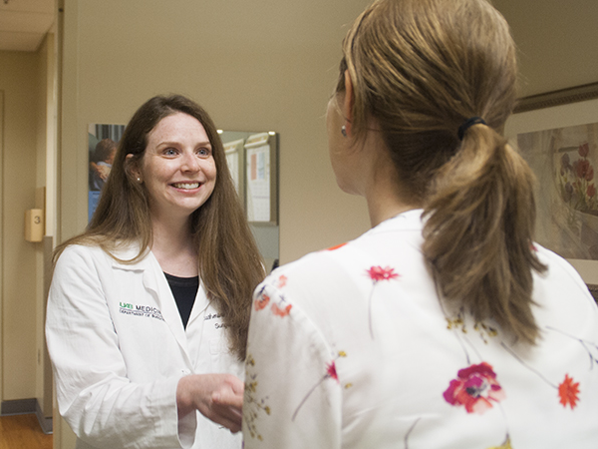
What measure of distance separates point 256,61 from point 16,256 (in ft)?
9.77

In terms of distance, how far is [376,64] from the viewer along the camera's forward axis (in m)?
0.73

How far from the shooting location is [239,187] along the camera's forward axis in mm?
2933

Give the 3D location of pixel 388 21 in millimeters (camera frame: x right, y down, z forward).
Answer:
(101, -232, 725)

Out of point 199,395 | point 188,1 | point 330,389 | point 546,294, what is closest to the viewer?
point 330,389

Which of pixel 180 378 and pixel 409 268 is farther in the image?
pixel 180 378

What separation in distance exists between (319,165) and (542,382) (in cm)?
248

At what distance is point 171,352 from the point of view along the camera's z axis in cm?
151

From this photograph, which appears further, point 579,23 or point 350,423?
point 579,23

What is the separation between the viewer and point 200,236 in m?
1.76

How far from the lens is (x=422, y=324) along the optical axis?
2.11ft

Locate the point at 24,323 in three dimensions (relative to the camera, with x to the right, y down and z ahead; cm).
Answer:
(-218, 79, 489)

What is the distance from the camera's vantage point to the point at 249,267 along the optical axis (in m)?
1.75

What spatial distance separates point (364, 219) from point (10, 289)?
10.2 feet

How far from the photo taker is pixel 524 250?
0.70 m

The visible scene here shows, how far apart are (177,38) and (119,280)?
162cm

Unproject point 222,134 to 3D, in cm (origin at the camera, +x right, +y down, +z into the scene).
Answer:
(-35, -42, 289)

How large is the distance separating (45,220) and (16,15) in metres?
1.43

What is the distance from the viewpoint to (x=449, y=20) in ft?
2.32

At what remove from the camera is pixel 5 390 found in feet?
15.8

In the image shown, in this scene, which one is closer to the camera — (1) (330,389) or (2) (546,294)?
(1) (330,389)

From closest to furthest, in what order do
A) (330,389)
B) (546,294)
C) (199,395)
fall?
(330,389) < (546,294) < (199,395)

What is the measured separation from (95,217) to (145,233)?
0.20m
